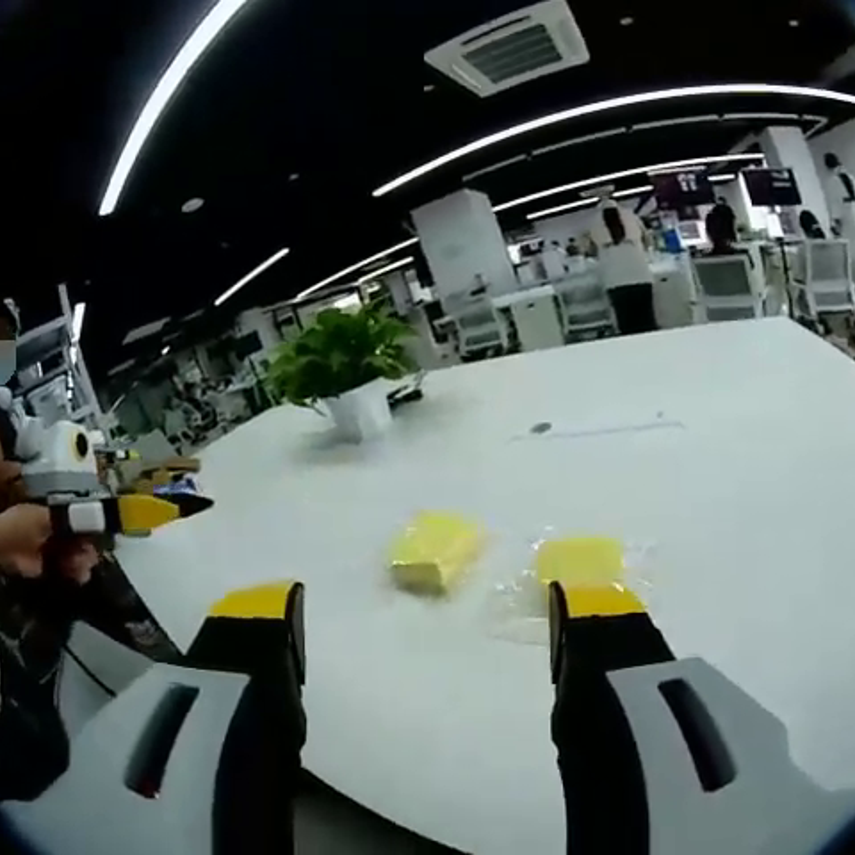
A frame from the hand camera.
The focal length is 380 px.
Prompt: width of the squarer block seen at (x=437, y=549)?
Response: 10.5 centimetres

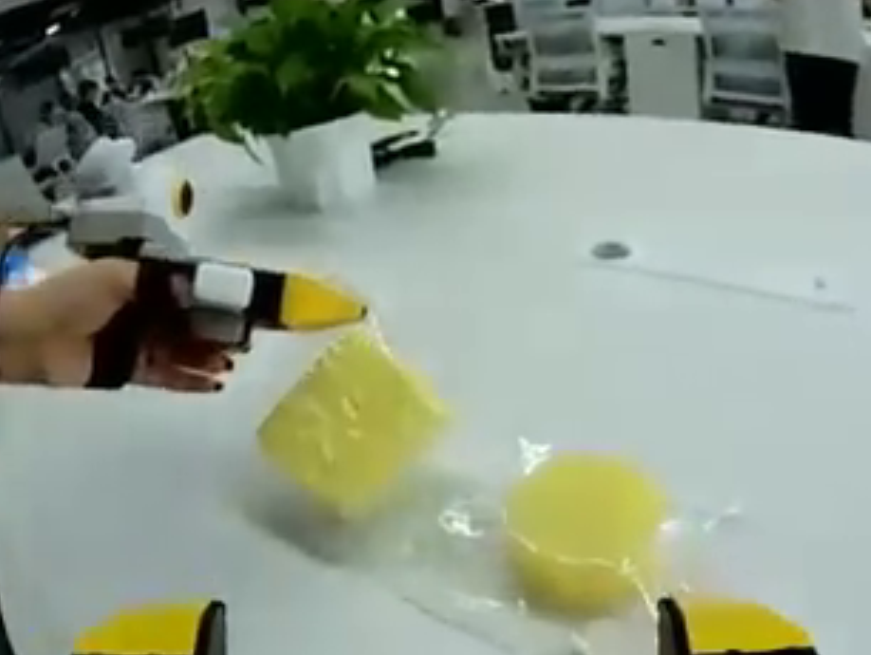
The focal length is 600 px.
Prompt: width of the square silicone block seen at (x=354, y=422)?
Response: 9.1 centimetres

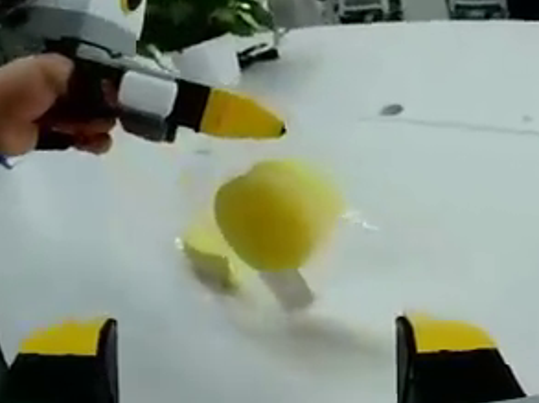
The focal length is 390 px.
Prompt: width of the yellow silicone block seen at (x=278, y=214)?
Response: 8.0 centimetres

